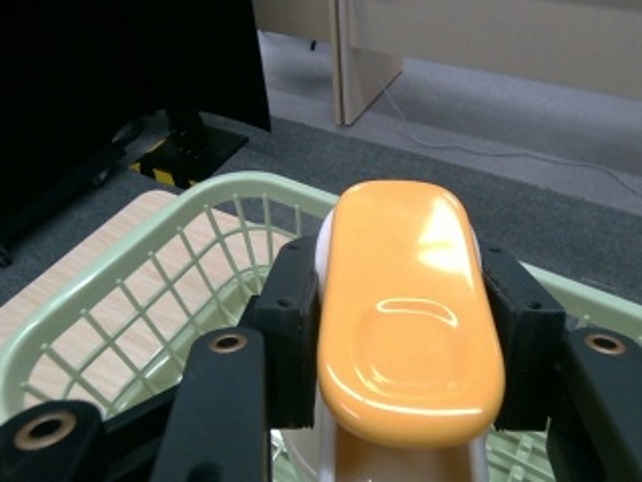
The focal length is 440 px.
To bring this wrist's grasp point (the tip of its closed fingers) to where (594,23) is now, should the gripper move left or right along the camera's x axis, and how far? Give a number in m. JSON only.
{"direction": "right", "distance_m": 0.700}

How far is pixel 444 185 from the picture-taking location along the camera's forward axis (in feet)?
4.78

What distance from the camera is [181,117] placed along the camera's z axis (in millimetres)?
1491

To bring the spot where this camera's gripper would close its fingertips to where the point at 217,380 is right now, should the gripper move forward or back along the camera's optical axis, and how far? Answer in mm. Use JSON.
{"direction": "back", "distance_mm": 51}

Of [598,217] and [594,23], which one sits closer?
[594,23]

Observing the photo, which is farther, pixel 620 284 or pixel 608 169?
pixel 608 169

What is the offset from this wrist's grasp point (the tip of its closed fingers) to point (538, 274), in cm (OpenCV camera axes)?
(11.4, 1.3, 14.0)

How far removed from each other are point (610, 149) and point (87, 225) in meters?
1.84

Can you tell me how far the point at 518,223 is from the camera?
4.316ft

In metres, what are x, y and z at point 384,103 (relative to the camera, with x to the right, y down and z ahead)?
(0.270, -0.581, 1.832)

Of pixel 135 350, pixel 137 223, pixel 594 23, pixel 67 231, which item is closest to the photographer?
pixel 135 350

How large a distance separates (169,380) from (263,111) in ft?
3.79

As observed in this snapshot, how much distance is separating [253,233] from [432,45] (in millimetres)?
1111

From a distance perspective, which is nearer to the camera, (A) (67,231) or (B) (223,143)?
(A) (67,231)

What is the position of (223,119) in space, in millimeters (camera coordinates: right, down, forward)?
(-391, -492, 1795)

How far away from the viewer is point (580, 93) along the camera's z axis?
1.79 metres

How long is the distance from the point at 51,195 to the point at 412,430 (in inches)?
63.09

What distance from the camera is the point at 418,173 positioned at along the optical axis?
4.956 ft

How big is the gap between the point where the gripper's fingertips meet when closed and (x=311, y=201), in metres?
0.21

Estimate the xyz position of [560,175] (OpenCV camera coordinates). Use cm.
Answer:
(82.6, -22.4, 144.7)

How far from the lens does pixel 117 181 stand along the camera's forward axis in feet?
5.20

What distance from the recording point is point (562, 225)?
4.238ft

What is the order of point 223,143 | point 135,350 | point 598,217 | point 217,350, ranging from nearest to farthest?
point 217,350 → point 135,350 → point 598,217 → point 223,143

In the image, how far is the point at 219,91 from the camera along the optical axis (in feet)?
4.63

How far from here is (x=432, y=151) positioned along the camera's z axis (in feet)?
5.22

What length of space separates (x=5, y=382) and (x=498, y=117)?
1.80 m

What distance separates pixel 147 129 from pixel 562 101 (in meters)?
1.71
